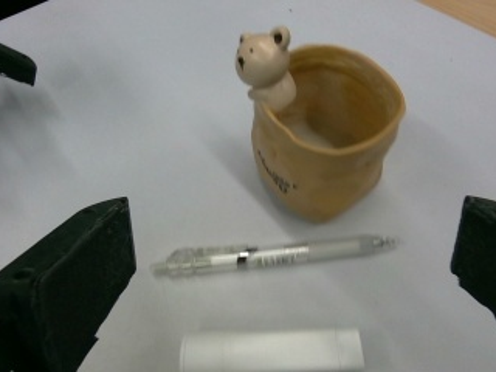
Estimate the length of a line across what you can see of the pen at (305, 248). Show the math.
Actual size ≈ 15.3 cm
Endpoints: (151, 266), (394, 239)
Size in the image = √((394 − 151)² + (266 − 239)²) = 244 px
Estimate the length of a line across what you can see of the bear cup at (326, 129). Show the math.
Actual size ≈ 9.2 cm
Endpoints: (278, 197), (373, 63)
Size in the image = √((373 − 278)² + (197 − 63)²) = 164 px
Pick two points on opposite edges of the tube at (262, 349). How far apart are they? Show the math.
Actual size ≈ 8.9 cm
Endpoints: (180, 349), (363, 349)
Size in the image = 363 − 180 = 183 px
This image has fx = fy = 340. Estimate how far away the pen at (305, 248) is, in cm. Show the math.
Depth = focal length × actual size ÷ size in the image = 340 × 15.3 ÷ 244 = 21.3 cm
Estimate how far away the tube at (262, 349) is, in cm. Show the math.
Depth = focal length × actual size ÷ size in the image = 340 × 8.9 ÷ 183 = 16.5 cm
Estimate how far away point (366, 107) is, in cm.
19.9
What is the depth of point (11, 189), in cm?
25.7
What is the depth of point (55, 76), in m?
0.32
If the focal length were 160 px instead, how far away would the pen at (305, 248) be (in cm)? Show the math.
Depth = focal length × actual size ÷ size in the image = 160 × 15.3 ÷ 244 = 10.0 cm
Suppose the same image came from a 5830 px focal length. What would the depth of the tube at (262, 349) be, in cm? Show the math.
Depth = focal length × actual size ÷ size in the image = 5830 × 8.9 ÷ 183 = 283.5 cm
